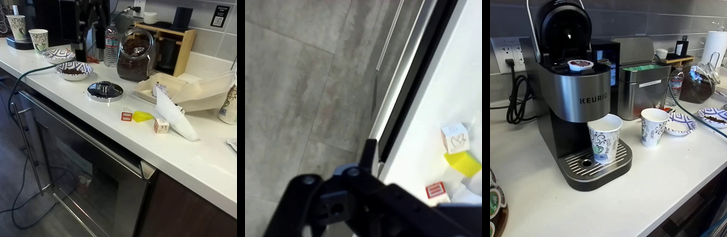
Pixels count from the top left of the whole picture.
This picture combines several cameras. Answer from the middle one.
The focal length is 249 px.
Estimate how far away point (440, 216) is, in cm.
7.9
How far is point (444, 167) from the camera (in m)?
0.384
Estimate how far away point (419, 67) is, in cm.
38.4
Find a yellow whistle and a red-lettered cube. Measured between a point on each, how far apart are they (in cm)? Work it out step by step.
Yellow whistle: at (463, 163), depth ≈ 36.1 cm
Red-lettered cube: at (435, 190), depth ≈ 38.0 cm
Difference across the image ≈ 5.8 cm
Depth difference = 38.0 - 36.1 = 1.9 cm
Distance = sqrt(difference across the image^2 + depth difference^2) = sqrt(5.8^2 + 1.9^2) = 6.1 cm
